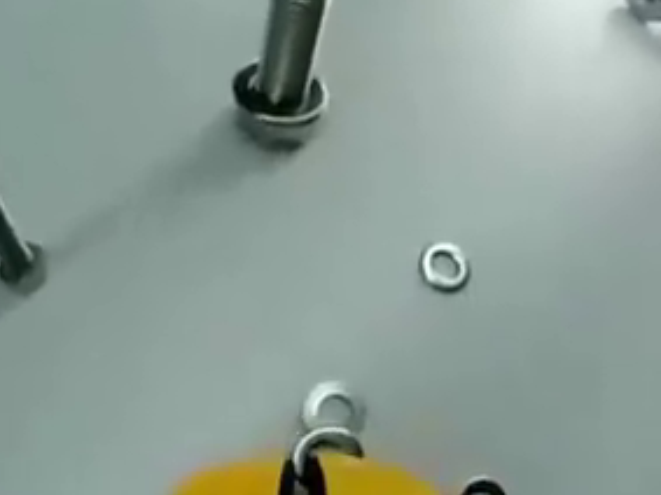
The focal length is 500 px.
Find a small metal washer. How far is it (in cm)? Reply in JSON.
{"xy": [316, 405], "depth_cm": 13.9}
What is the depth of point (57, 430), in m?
0.121
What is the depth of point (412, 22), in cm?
26.4
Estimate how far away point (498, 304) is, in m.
0.169
